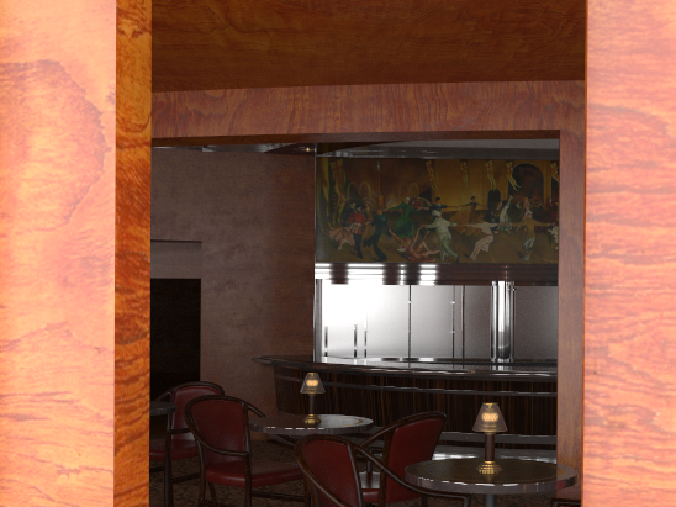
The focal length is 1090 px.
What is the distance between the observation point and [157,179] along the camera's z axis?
1345 cm

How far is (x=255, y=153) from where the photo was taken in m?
13.7

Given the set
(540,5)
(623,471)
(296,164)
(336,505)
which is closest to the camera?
(623,471)

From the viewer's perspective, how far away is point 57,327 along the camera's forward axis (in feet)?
7.25

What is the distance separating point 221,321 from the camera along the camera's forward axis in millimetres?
13618

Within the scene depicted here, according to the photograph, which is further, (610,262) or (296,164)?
(296,164)

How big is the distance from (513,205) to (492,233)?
0.45 meters

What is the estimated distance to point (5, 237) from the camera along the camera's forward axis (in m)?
2.25

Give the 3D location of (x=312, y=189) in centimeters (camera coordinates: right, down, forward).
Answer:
(-31, -80, 1388)

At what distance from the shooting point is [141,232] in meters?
2.13

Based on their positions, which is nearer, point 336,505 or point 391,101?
point 336,505

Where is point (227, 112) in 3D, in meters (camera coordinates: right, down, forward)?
(-0.47, -0.60, 4.79)

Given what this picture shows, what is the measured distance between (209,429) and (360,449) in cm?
171

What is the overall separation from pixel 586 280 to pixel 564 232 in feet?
8.13

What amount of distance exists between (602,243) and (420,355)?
12.1 meters

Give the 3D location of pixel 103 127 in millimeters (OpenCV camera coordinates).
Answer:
(-457, -245, 2202)

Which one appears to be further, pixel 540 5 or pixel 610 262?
pixel 540 5

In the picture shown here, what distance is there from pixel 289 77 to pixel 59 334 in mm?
2480

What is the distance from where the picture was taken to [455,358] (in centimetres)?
1400

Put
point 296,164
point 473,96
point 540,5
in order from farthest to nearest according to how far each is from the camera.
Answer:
point 296,164, point 473,96, point 540,5

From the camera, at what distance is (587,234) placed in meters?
1.99

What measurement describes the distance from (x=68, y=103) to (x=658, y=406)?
128 cm

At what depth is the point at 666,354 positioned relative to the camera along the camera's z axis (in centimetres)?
195
